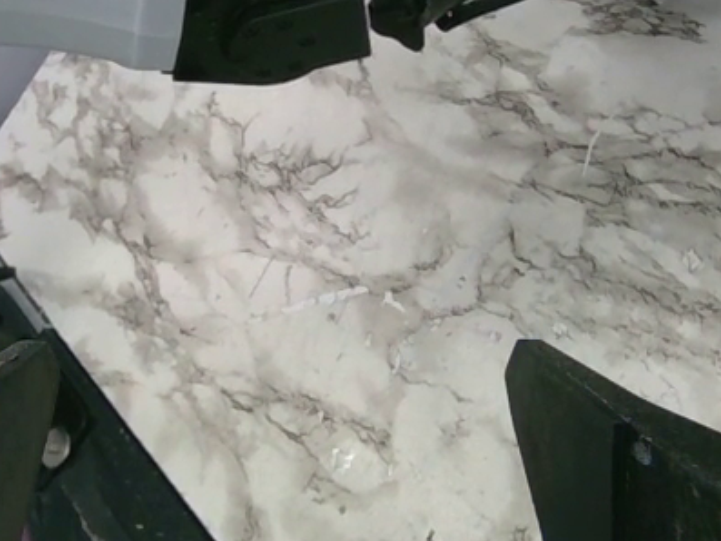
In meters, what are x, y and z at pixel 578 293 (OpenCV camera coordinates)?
(0.107, 0.011, 0.397)

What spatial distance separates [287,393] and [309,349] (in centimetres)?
2.9

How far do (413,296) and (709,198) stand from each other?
6.22 inches

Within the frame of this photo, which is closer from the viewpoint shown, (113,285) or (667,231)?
(667,231)

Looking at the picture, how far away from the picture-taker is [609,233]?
1.310 feet

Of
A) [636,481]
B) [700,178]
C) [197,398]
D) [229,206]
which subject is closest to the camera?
[636,481]

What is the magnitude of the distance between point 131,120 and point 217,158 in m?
0.116

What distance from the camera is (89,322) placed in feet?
1.914

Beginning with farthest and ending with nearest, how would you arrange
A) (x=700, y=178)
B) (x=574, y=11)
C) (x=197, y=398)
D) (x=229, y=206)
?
(x=229, y=206) → (x=197, y=398) → (x=574, y=11) → (x=700, y=178)

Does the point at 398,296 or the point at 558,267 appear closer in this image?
the point at 558,267

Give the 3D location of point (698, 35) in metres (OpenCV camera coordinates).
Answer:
(0.171, -0.120, 0.407)

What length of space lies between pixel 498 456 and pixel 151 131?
0.382 m

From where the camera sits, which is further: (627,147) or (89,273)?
(89,273)

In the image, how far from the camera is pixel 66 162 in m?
0.667

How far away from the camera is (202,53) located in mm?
300

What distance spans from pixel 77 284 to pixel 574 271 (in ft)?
1.275

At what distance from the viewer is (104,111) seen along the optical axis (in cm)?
66.0

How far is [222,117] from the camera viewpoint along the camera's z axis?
0.578m

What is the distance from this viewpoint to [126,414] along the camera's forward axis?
533mm

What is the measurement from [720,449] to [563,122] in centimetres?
35.8

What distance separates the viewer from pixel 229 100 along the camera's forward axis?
57.9 cm

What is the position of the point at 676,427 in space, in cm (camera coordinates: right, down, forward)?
(3.9, 2.0, 10.1)

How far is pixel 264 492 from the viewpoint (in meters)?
0.456
